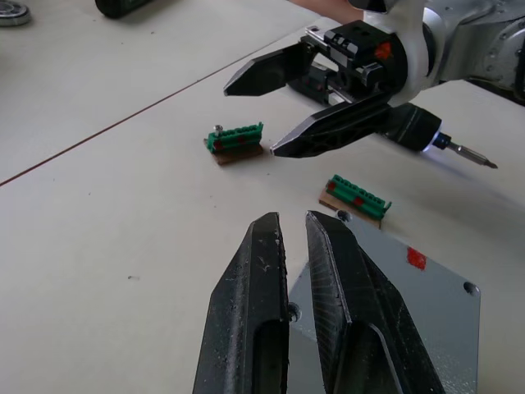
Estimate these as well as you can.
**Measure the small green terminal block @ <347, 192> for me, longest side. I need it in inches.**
Somewhere around 1.9 in.

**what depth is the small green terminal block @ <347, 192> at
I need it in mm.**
About 242 mm from the camera.

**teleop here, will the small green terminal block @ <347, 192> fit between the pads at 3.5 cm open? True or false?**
true

